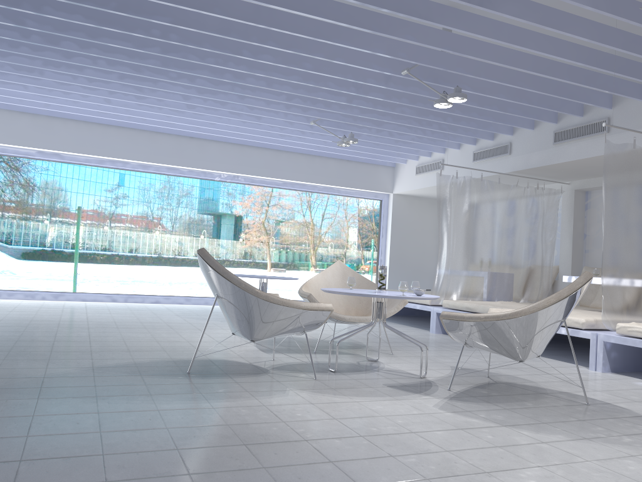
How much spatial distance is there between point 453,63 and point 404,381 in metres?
2.85

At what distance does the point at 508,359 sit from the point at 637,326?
1.04 metres

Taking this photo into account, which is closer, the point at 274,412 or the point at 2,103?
the point at 274,412

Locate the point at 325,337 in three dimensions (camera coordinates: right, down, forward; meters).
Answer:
(0.04, 0.94, 5.44)

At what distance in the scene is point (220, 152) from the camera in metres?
8.30

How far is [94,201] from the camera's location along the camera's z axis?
9244 millimetres

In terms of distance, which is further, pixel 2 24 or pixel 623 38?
pixel 2 24

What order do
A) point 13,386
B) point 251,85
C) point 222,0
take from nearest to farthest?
point 13,386
point 222,0
point 251,85

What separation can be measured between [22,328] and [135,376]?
2.18m

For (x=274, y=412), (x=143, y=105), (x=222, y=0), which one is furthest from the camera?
(x=143, y=105)

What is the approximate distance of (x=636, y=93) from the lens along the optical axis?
5.25 m

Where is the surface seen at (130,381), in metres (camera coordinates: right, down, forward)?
(-1.04, 0.76, 3.03)

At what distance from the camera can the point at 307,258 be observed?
35.3 ft

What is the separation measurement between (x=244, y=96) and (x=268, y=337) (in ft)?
12.1

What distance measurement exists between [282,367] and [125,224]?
6.58m

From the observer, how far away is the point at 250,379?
3.28 m

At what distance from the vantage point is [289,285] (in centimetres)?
1060

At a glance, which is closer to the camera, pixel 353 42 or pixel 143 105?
pixel 353 42

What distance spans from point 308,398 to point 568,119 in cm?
478

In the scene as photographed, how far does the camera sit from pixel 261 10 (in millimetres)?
4153

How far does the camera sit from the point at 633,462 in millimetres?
2184

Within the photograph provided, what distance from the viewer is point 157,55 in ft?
17.1

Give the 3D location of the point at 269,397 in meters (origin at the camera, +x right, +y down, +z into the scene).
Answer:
(-0.26, 0.81, 2.86)
